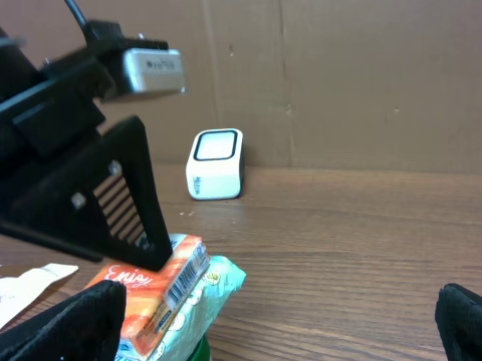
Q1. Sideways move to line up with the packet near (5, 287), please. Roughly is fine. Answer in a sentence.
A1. The lateral shift required before the jaws line up with the packet near (5, 287) is 12 inches to the left.

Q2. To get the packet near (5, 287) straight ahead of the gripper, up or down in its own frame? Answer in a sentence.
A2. In the tool frame, pointing straight at the packet near (5, 287) requires the gripper to move down.

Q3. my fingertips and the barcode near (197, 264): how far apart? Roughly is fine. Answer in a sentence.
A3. Right now, the barcode near (197, 264) is 5 inches from the gripper tips.

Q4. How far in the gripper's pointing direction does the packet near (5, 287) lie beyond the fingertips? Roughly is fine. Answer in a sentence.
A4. The remaining forward travel before the fingers are even with the packet near (5, 287) is 8 inches.

